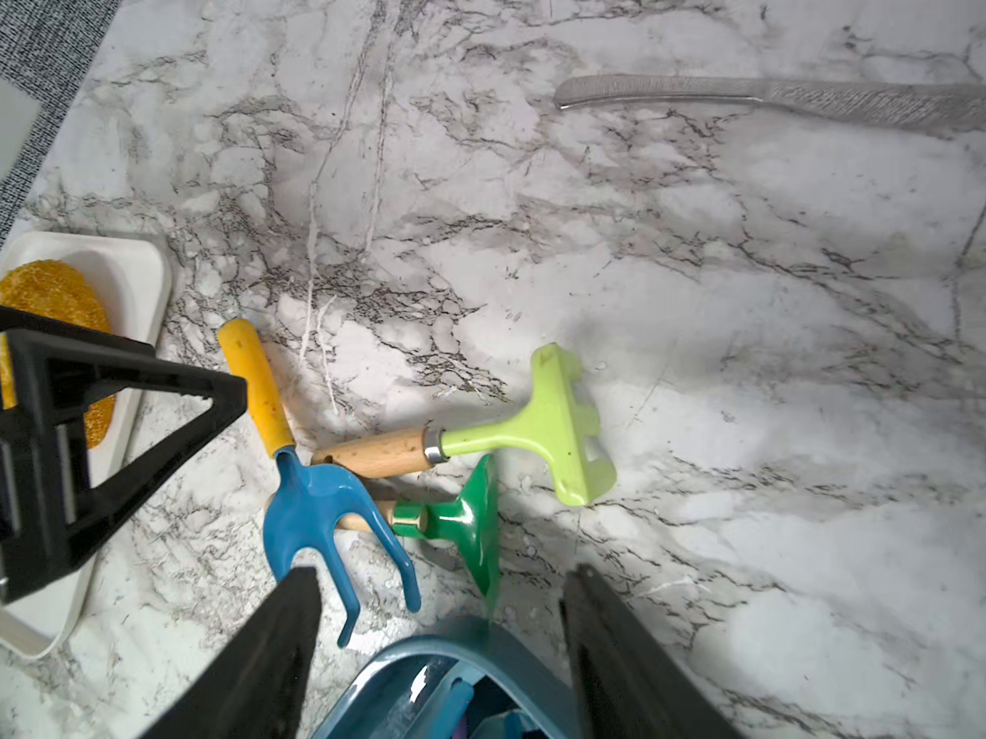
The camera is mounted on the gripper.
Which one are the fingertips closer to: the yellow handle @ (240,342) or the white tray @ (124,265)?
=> Comparing distances from the fingertips to the yellow handle @ (240,342) and to the white tray, the shorter one belongs to the yellow handle.
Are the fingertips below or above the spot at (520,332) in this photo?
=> The fingertips appear below the spot at (520,332) in the photo.
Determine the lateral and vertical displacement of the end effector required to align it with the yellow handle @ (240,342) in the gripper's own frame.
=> To line the gripper up with the yellow handle @ (240,342) in its own frame, it should move 0.139 m left and 0.030 m down.
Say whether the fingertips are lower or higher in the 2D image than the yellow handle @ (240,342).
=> In the 2D image, the fingertips appear lower than the yellow handle @ (240,342).
